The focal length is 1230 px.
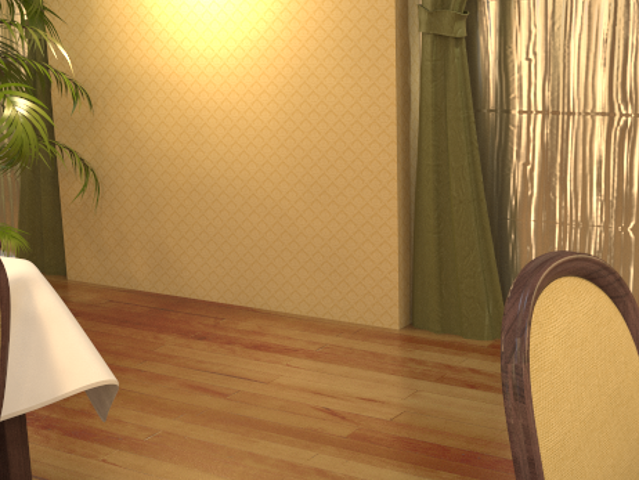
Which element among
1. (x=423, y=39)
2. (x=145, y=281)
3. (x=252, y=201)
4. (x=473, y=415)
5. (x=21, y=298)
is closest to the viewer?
(x=21, y=298)

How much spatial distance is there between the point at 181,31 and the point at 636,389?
333 cm

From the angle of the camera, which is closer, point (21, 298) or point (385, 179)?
point (21, 298)

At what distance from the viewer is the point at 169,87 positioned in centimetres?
482

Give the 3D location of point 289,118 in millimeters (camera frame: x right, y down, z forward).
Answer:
(-112, -447, 4555)

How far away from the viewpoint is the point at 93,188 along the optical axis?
515 cm

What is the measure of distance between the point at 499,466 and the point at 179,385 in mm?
1156

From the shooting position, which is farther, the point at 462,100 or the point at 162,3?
the point at 162,3

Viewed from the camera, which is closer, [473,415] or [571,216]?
[473,415]

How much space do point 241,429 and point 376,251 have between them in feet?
3.69

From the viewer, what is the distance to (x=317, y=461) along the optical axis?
3.34 meters

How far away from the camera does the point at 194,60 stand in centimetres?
473

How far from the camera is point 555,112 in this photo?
166 inches

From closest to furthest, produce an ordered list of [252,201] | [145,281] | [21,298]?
[21,298] < [252,201] < [145,281]

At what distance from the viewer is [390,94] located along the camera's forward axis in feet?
14.2

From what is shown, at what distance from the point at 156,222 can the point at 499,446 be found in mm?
2060

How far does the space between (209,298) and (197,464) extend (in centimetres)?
165

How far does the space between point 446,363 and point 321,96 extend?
1.07 m

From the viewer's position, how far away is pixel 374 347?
4.30 meters

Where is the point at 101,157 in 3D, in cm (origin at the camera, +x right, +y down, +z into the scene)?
(-91, -35, 509)

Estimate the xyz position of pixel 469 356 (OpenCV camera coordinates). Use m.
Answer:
(0.50, 0.39, 4.18)

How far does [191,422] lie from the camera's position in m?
3.64

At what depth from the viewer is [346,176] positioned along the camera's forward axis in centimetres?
448
